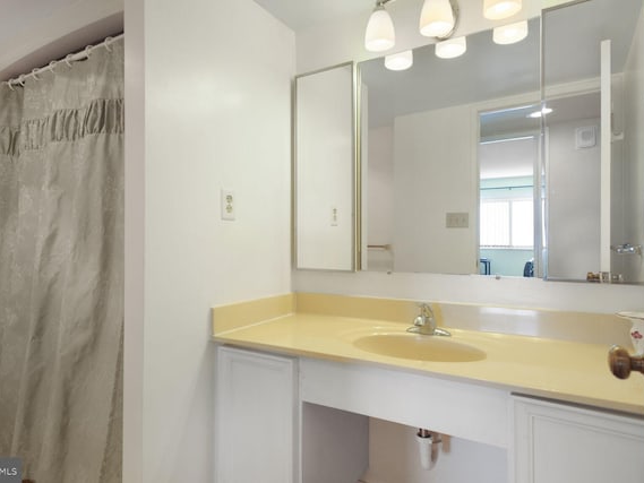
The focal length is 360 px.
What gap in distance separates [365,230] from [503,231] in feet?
1.84

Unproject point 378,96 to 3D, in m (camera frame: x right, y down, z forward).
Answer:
(0.25, -0.65, 1.64)

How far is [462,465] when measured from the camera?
4.98 feet

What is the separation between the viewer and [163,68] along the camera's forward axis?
1.17 meters

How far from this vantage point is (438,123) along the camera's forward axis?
152cm

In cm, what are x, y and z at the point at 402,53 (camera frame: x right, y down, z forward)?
(34, -80, 157)

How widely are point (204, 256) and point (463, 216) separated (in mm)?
1016

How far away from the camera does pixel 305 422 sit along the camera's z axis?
123 cm

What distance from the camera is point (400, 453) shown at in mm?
1652

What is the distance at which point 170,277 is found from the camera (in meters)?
1.19

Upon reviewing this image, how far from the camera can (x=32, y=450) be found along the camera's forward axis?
5.22 feet

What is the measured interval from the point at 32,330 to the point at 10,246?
545mm

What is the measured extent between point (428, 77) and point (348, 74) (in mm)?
363

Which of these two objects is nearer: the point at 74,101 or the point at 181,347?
the point at 181,347

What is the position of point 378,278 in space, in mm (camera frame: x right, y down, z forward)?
(250, 167, 1640)

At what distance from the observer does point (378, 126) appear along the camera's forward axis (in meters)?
1.64

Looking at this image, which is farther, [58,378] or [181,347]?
[58,378]

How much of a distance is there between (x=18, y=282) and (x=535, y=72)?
2439mm

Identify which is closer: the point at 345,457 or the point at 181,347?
the point at 181,347

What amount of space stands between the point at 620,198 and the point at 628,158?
0.13m

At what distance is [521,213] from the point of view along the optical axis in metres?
1.36
